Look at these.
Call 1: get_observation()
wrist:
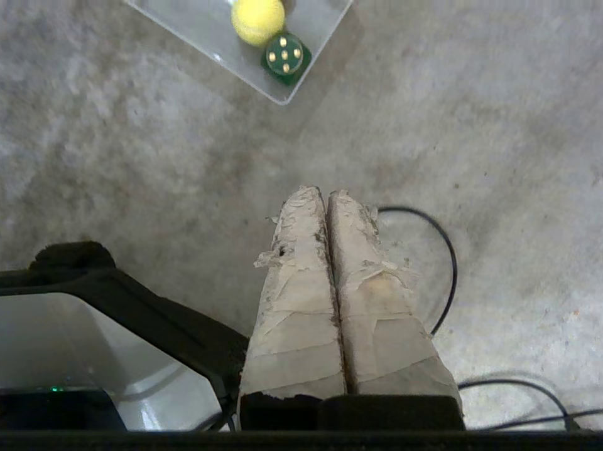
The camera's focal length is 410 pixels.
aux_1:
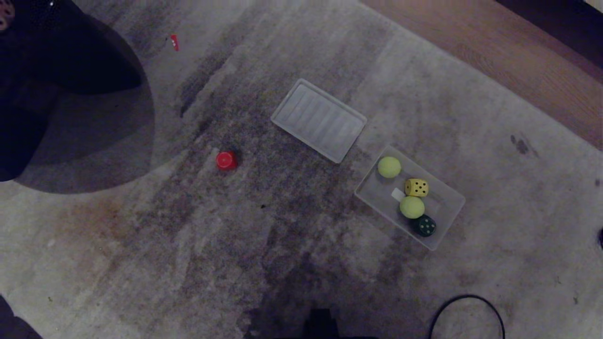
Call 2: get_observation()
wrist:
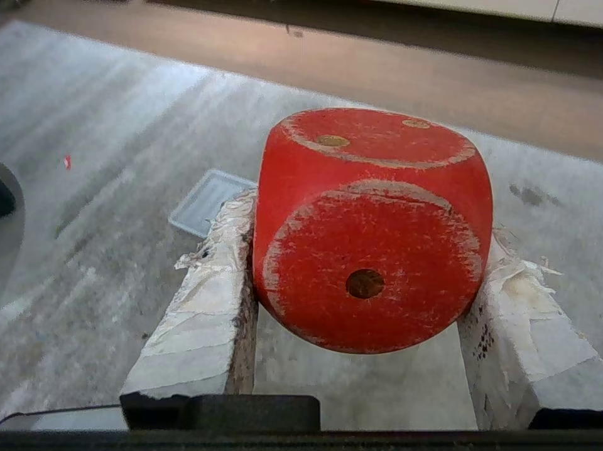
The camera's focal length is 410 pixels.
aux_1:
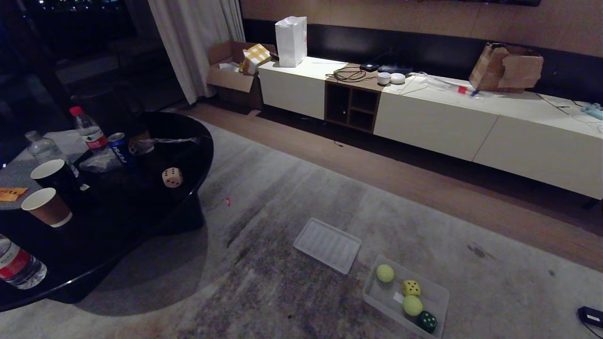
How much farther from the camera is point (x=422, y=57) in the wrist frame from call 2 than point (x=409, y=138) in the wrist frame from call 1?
26.2 in
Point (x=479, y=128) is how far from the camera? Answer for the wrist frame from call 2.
around 39.5 in
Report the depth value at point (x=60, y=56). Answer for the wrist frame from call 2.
around 63.6 in
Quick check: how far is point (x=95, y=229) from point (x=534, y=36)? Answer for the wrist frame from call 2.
around 53.5 in
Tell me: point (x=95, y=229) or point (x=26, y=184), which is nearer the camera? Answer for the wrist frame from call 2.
point (x=95, y=229)
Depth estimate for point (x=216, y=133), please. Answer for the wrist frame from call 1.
around 22.0 in
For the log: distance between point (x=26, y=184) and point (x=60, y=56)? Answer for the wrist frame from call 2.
around 28.4 in
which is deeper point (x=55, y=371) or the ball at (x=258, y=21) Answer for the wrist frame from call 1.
the ball at (x=258, y=21)
